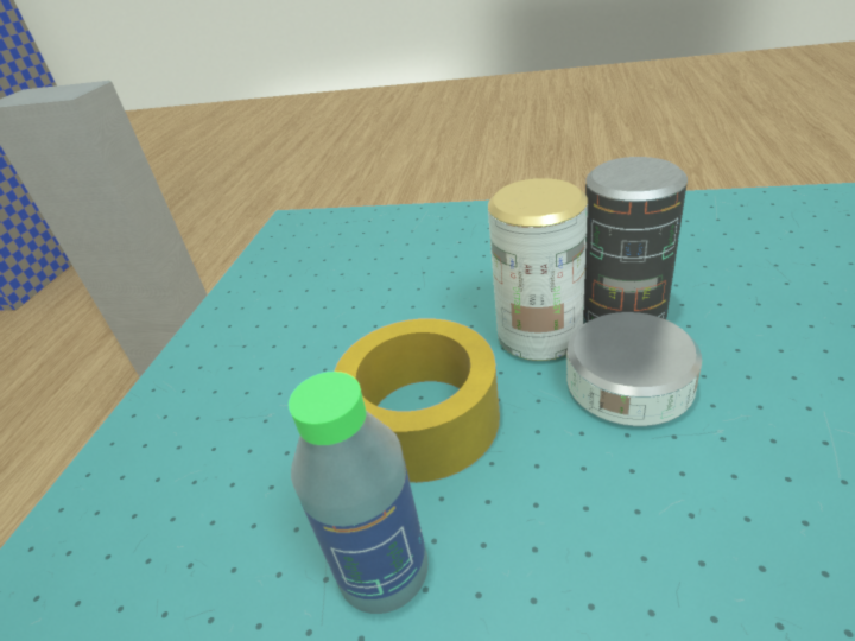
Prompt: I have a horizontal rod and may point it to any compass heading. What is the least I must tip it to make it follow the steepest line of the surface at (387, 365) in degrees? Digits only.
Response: 90

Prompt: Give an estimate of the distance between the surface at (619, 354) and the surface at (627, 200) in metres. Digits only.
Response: 0.10

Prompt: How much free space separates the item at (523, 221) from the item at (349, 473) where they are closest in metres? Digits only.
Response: 0.16

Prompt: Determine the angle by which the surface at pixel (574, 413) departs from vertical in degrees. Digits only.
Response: 90

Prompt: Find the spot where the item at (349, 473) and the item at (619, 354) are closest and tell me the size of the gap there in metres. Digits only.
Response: 0.14

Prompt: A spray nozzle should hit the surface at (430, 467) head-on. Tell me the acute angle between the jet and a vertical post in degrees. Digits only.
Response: 90

